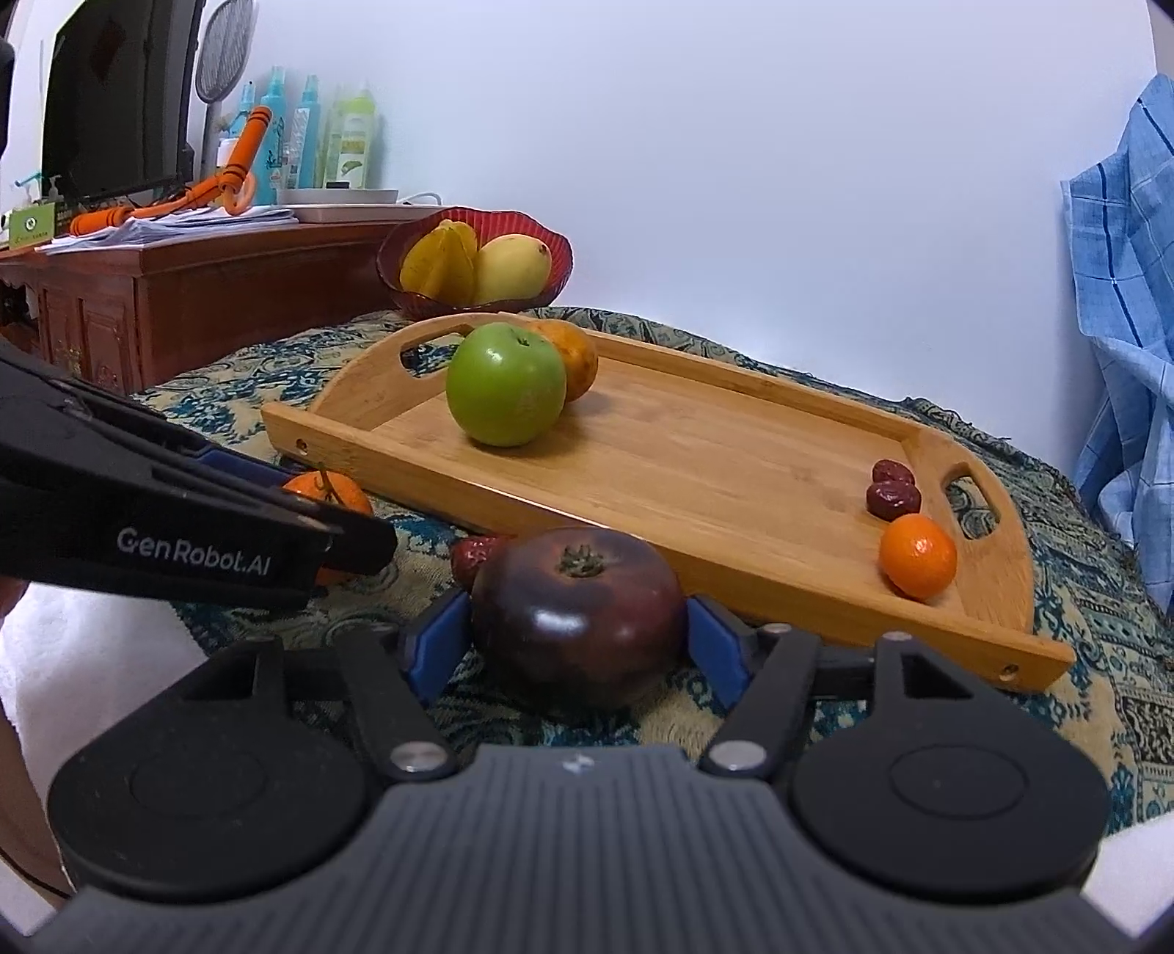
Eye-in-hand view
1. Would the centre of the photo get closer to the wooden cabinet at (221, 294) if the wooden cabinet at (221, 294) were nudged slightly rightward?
yes
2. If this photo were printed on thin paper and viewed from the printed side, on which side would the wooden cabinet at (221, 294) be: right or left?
left
